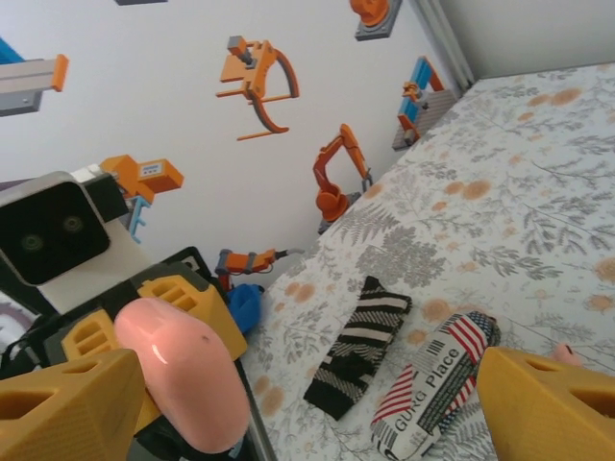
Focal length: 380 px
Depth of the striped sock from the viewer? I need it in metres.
0.45
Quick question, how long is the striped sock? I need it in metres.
0.16
